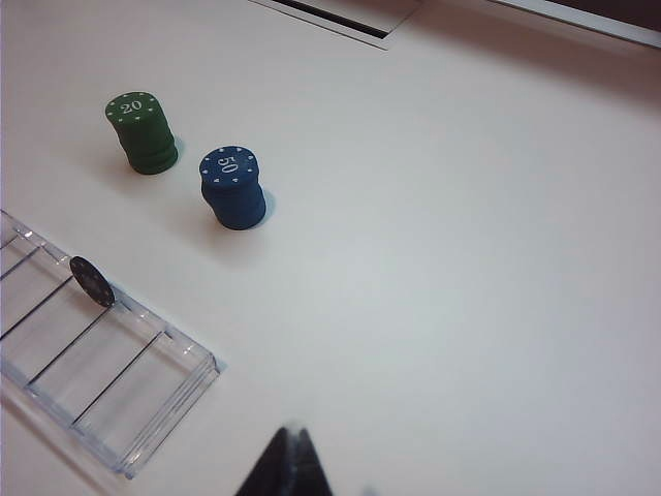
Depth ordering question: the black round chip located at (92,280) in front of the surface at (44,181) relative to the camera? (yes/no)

yes

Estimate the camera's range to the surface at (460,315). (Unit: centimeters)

31

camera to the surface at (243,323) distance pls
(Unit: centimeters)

31

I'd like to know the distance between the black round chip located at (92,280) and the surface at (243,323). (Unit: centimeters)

10

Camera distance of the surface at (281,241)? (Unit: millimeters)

346

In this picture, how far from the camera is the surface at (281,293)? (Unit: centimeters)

32

